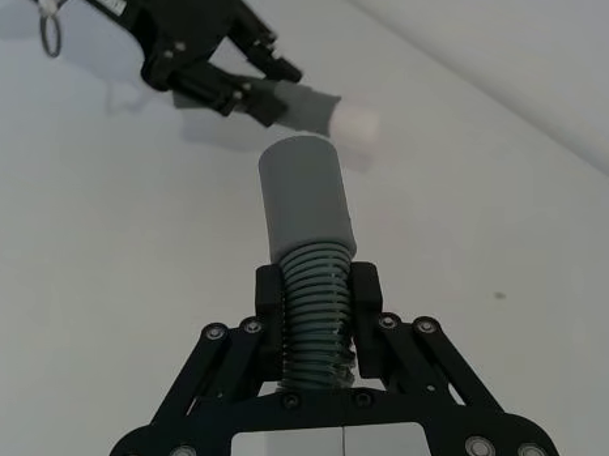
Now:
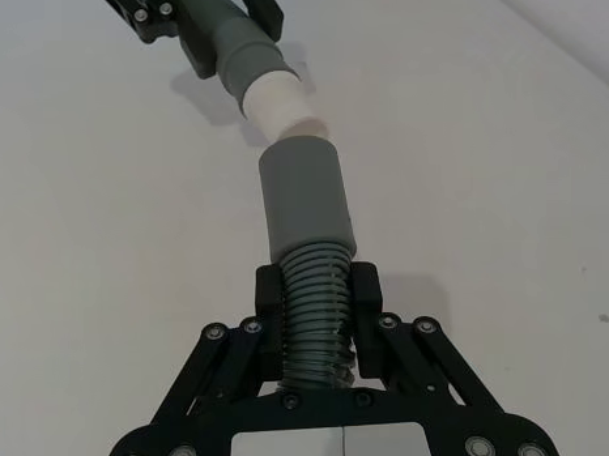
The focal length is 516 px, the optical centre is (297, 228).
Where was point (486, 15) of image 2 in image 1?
[374, 45]
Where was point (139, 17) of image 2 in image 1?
moved
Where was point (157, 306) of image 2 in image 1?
[80, 336]
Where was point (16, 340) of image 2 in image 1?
out of view
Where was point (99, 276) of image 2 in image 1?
[18, 313]
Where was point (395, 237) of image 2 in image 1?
hidden
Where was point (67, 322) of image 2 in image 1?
out of view
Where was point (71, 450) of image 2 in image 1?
out of view
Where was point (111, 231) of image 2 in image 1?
[28, 269]
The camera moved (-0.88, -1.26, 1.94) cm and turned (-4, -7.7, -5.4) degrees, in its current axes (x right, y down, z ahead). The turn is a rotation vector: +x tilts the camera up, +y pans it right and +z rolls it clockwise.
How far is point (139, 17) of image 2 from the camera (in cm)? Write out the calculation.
In image 1: it moved, so can't triangulate
Depth ≈ 20.6 cm
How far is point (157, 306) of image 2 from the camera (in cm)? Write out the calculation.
In image 1: (80, 336)
Lens distortion: small
Without the rotation = (80, 336) rotated by (4, 7.7, 5.4) degrees = (153, 278)
Parallax in y = 278 − 306 = -28 px
Pixels from centre = 278 − 228 = 50 px
Depth = (focal length × move down − pixels from centre × move ahead) ÷ parallax = (516 × (-1.26) − 50 × 1.94) ÷ (-28) = (-650.16 − 97) ÷ (-28) = -747.16 ÷ (-28) = 26.7 cm
